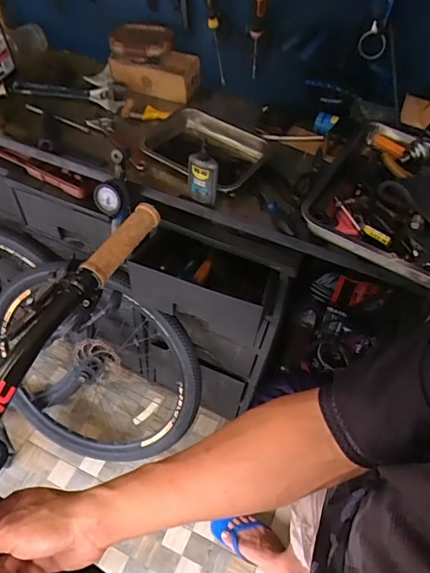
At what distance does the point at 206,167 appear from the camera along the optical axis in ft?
2.656

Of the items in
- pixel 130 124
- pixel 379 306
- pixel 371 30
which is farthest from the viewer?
pixel 379 306

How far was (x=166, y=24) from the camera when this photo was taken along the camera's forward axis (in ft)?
3.490

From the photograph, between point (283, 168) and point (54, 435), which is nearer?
point (283, 168)

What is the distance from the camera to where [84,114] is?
106.2 cm

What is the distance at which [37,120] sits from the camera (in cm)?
103.8

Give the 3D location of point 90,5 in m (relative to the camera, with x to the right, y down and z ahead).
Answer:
(-0.311, -0.704, 1.102)

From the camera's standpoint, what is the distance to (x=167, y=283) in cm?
93.9

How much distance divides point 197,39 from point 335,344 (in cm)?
102.2

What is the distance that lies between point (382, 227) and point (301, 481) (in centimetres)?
47.8

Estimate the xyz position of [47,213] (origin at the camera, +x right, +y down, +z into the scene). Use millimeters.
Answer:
(-417, -182, 1088)

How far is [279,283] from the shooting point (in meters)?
0.958

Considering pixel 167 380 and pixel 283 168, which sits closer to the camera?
pixel 283 168

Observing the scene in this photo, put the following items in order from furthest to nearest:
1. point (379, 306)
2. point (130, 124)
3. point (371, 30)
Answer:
point (379, 306) → point (130, 124) → point (371, 30)

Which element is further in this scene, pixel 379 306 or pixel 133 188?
pixel 379 306

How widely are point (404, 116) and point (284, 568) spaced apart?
112.7 centimetres

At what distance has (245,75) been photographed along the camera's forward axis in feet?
3.509

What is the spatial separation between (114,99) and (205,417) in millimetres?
1010

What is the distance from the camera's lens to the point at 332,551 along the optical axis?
507mm

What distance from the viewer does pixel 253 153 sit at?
0.967 meters

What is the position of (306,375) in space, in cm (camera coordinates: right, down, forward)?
(29.4, 28.8, 143.5)

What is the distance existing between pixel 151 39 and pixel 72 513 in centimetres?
100.3

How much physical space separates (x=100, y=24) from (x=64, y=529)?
3.898ft
